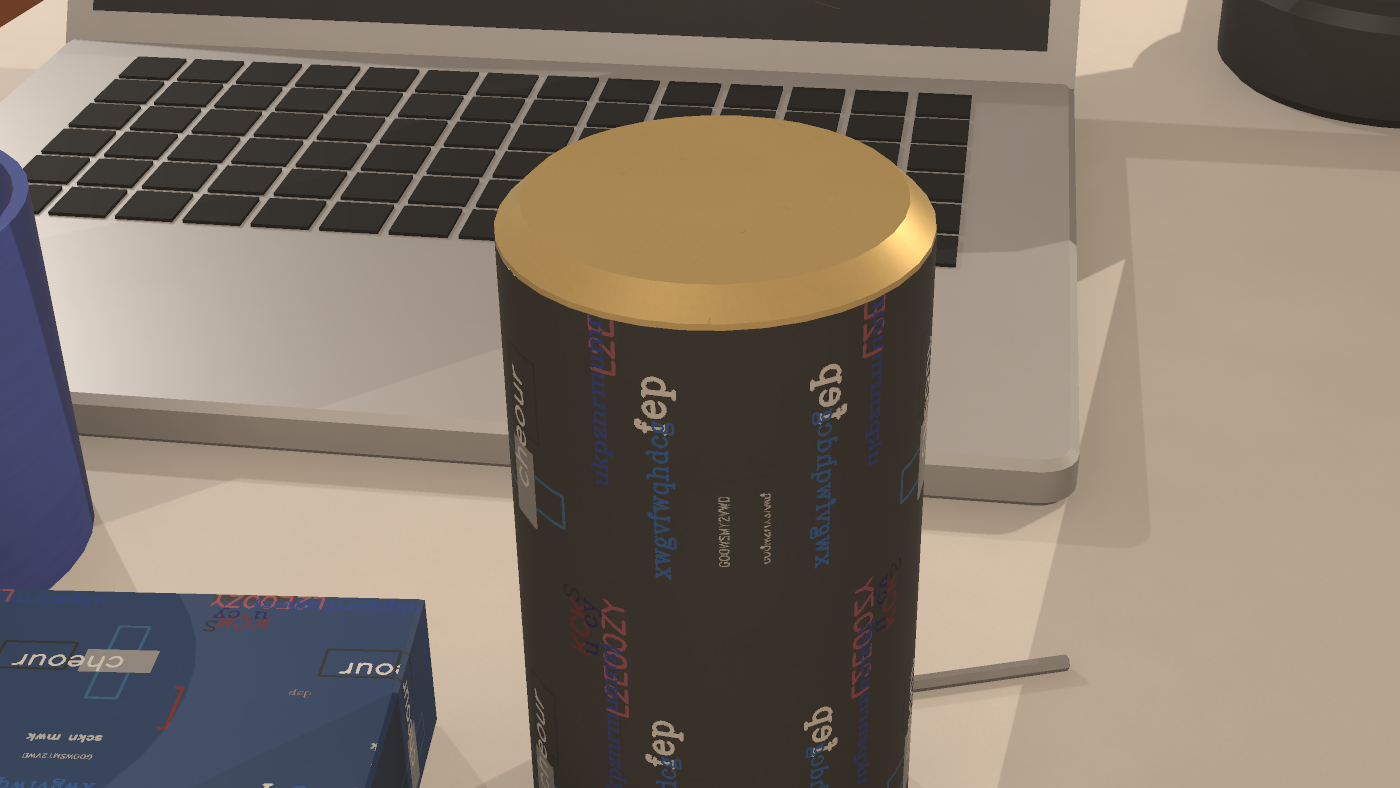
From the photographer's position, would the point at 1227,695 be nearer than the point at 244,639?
No

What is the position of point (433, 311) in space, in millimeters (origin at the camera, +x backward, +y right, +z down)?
(-502, -66, -20)

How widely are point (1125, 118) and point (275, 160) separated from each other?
0.843ft

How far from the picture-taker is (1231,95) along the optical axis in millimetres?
642

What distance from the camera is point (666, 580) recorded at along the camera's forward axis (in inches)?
11.80

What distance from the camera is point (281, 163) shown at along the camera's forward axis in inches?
22.67

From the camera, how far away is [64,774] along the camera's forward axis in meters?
0.33

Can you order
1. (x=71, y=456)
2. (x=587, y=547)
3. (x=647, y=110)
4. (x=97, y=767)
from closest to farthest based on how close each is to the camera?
(x=587, y=547), (x=97, y=767), (x=71, y=456), (x=647, y=110)

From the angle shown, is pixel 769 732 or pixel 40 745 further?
pixel 40 745

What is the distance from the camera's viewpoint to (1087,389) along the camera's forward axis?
0.49 meters

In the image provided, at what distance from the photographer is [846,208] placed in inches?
11.72

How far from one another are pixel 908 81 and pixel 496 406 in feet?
0.72

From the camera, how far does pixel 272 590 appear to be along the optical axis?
42.4 centimetres

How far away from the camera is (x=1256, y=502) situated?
0.45m

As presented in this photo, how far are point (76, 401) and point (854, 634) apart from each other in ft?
0.76

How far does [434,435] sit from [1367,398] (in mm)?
220

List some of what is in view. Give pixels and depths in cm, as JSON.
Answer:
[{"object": "can", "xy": [717, 453], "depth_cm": 28.7}]

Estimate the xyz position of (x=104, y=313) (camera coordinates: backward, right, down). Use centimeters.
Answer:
(-50.3, -14.7, -2.0)
